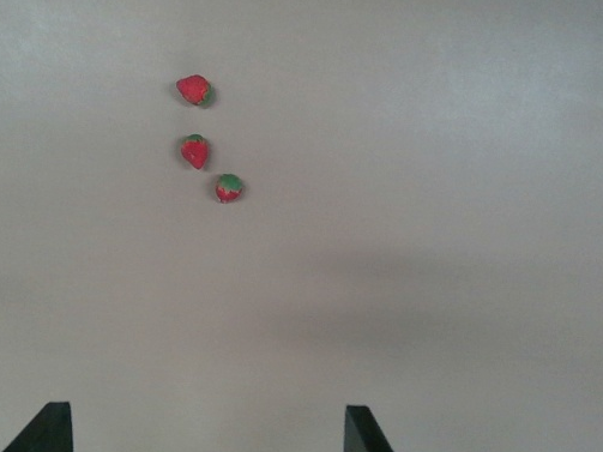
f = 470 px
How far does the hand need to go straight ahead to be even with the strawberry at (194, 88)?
Approx. 379 millimeters.
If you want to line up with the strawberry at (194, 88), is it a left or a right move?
Left.
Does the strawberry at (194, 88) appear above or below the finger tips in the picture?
Above.
